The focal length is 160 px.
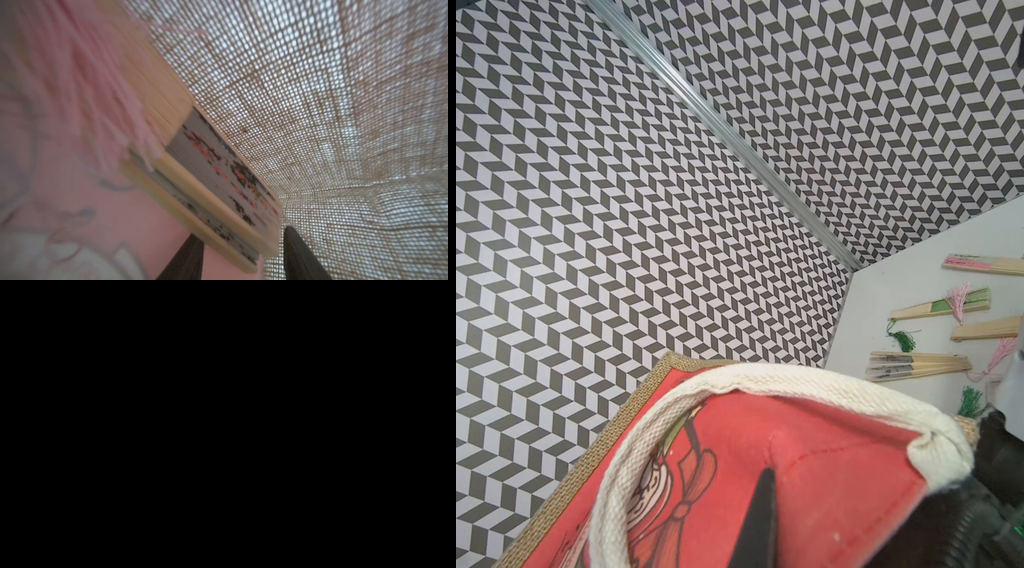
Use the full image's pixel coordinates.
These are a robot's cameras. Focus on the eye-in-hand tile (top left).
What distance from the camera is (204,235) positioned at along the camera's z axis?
95 millimetres

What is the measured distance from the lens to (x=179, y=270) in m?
0.06

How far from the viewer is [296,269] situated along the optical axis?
68 mm

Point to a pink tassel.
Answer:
(104, 96)
